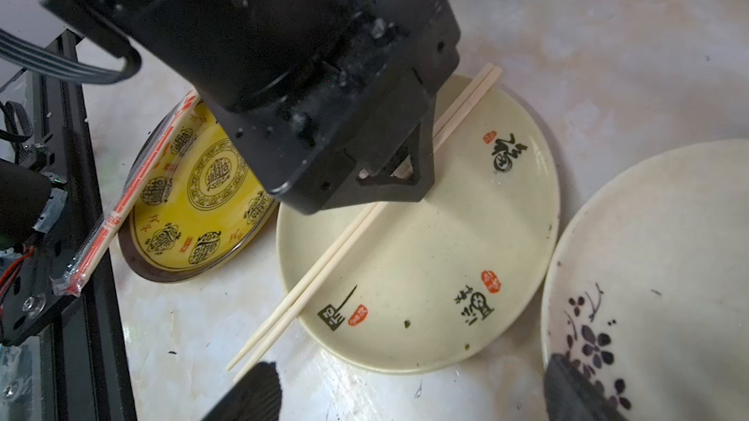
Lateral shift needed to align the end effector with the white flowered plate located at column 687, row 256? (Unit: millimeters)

114 mm right

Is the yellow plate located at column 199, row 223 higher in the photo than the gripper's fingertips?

yep

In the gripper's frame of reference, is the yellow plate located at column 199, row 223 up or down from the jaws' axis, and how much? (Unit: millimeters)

52 mm down

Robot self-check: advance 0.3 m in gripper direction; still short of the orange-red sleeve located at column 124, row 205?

nope

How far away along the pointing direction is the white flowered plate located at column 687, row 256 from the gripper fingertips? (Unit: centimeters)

approx. 5.7 cm

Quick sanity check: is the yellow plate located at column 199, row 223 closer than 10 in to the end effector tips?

yep

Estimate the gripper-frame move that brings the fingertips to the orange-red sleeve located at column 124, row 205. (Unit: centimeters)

20.3 cm left / 4.3 cm down / 15.4 cm forward

